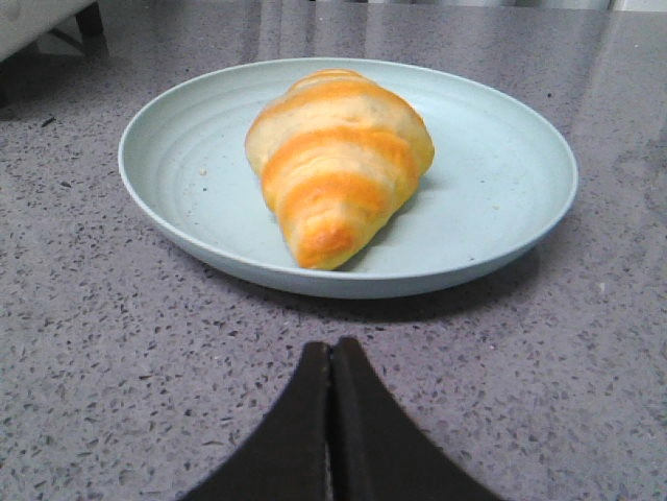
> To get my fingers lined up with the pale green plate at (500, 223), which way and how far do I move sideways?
Looks like 7.2 cm right.
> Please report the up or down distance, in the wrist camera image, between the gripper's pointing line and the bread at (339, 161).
It's 3.0 cm up.
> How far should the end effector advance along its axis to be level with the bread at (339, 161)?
9.6 cm or so.
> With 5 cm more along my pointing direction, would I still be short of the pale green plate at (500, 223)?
yep
